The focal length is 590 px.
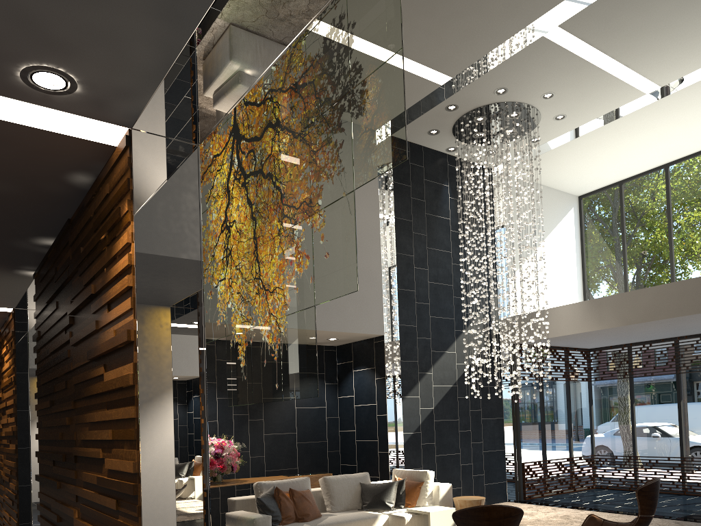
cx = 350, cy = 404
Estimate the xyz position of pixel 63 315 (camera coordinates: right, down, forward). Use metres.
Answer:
(-1.84, -0.57, 3.78)

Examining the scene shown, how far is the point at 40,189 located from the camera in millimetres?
3155

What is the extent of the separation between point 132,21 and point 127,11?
4 cm

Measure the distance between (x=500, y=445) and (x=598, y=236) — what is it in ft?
16.0

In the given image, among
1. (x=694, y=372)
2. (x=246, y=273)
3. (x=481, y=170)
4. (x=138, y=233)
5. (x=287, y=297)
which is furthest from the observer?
(x=694, y=372)

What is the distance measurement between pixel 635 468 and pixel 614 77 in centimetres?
673

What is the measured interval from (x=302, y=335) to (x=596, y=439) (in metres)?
9.66

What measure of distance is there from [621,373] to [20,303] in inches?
399

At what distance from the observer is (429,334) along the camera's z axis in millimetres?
9458

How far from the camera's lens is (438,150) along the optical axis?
975 centimetres

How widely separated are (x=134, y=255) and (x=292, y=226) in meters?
1.53

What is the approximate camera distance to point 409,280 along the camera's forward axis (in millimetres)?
9267

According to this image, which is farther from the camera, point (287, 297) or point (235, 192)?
point (235, 192)

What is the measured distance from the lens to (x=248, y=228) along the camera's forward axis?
14.4ft

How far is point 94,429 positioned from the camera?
3.16 metres

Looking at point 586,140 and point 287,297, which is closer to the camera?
point 287,297

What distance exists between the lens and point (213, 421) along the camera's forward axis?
864 cm

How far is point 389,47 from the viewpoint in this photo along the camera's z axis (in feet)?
9.97

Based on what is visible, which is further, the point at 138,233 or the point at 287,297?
the point at 287,297

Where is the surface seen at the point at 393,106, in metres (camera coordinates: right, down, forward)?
(0.22, -1.53, 3.02)

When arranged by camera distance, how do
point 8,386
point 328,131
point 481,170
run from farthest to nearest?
point 481,170 → point 8,386 → point 328,131

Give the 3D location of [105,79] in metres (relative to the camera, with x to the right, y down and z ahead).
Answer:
(-0.91, -1.21, 2.19)

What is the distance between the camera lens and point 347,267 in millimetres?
3365
